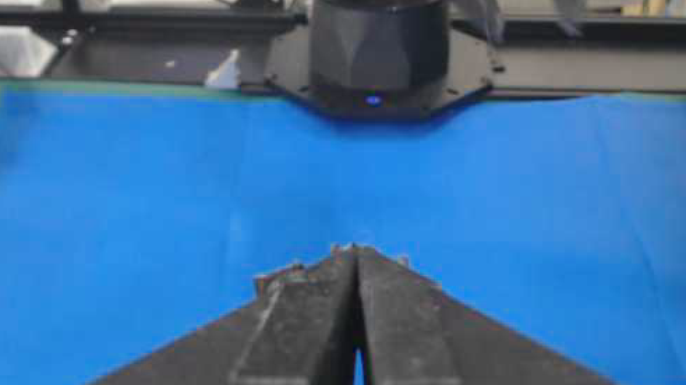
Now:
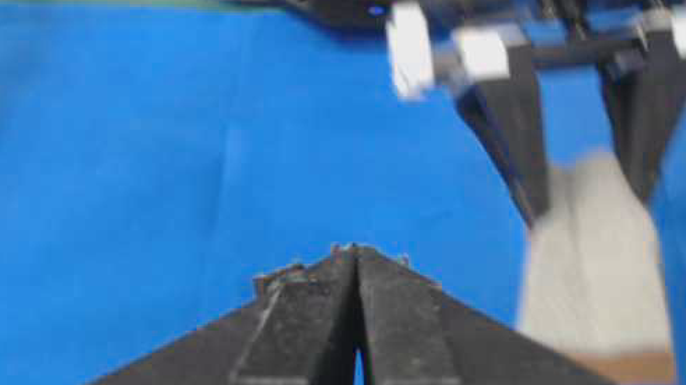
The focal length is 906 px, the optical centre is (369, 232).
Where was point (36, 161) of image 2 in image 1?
[46, 243]
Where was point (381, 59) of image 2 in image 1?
[378, 146]
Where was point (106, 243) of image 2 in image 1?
[112, 322]
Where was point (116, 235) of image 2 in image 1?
[122, 314]
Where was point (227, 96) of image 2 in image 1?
[231, 181]
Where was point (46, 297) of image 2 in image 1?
[53, 375]
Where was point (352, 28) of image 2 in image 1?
[351, 117]
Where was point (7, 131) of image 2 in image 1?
[18, 215]
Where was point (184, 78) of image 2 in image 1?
[189, 164]
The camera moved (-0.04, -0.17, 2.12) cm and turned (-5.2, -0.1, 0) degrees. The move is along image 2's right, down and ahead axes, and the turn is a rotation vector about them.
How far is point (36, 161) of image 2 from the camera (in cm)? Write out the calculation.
Same point in image 1: (46, 243)
Lens distortion: small
Without the rotation = (46, 243) rotated by (5.2, 0.1, 0) degrees = (47, 161)
Parallax in x = 47 - 36 = 11 px
Pixels from centre = 47 - 369 = -322 px
Depth = (focal length * move right - pixels from centre * move ahead) / parallax = (906 * (-0.04) - (-322) * 2.12) / 11 = (-36.24 - (-682.64)) / 11 = 646.4 / 11 = 58.8 cm
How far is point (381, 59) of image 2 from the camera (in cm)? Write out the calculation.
Same point in image 1: (378, 146)
Lens distortion: small
Without the rotation = (378, 146) rotated by (5.2, 0.1, 0) degrees = (380, 62)
Parallax in y = 62 - 59 = 3 px, too small to triangulate
Depth by eye: about 70.2 cm
